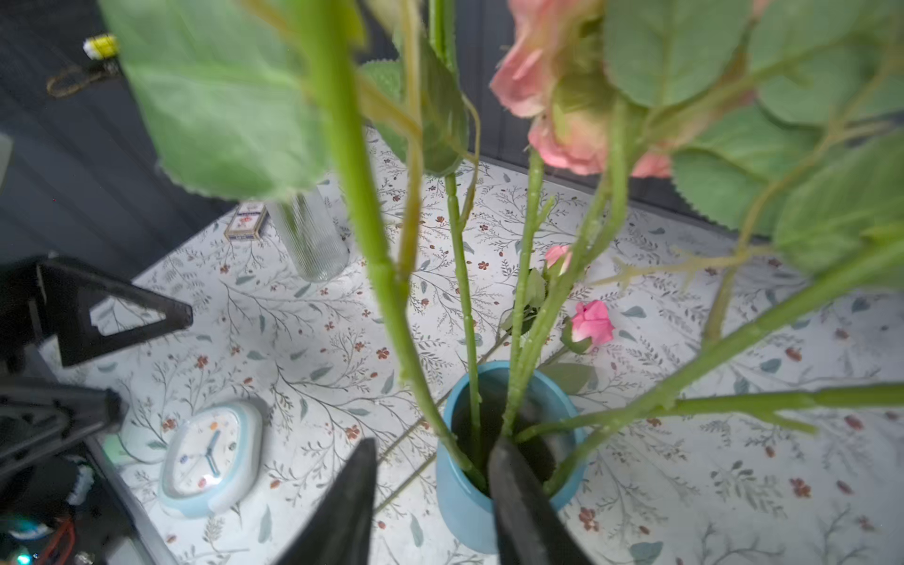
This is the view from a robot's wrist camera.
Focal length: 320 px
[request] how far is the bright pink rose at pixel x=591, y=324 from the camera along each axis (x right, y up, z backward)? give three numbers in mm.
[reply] (186, -55, -377)
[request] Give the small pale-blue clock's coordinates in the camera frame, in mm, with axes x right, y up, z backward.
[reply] (-237, -185, -335)
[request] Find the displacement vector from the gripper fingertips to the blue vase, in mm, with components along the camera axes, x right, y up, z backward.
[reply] (62, -18, -87)
